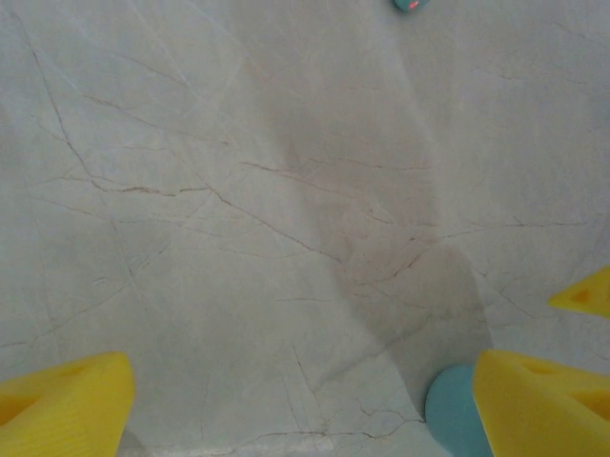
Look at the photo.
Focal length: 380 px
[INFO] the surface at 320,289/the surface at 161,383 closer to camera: the surface at 161,383
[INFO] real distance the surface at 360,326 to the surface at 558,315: 13.4 centimeters
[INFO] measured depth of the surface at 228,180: 13.4 centimeters
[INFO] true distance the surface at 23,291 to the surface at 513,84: 24.0 centimeters
